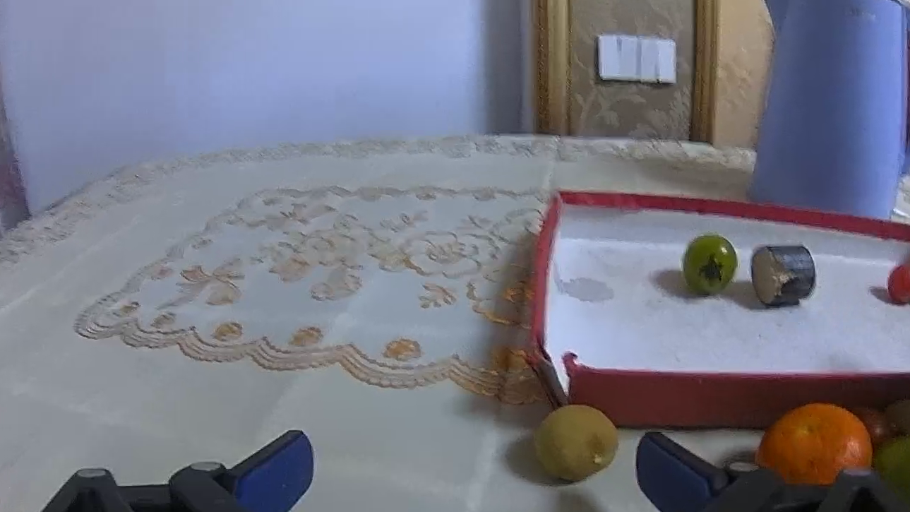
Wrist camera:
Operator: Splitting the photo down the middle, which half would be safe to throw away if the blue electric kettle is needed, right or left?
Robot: Left.
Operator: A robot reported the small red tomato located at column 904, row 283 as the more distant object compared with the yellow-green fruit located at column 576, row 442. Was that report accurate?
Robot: Yes.
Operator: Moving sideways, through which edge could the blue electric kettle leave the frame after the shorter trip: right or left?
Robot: Right.
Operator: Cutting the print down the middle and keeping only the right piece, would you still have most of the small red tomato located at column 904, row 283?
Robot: Yes.
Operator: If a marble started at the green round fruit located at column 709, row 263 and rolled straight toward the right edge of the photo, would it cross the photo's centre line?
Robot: No.
